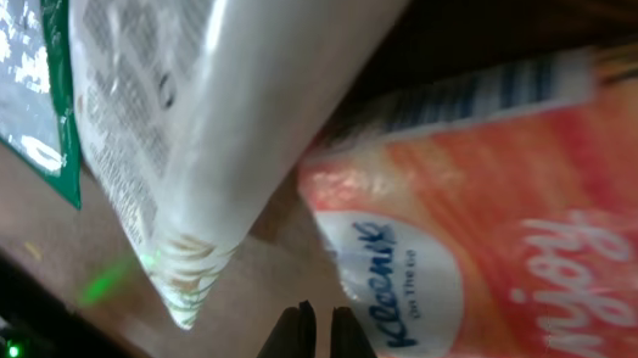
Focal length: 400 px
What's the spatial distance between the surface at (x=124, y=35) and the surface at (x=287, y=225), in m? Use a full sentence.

Between the surface at (x=124, y=35) and the surface at (x=287, y=225), the distance is 0.07 m.

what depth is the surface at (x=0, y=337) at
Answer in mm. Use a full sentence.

The surface at (x=0, y=337) appears at a camera distance of 280 mm.

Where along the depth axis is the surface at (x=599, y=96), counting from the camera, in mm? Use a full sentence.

The surface at (x=599, y=96) lies at roughly 45 mm from the camera.

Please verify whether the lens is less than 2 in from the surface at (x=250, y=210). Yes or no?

no

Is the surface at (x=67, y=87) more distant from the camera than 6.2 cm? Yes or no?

yes

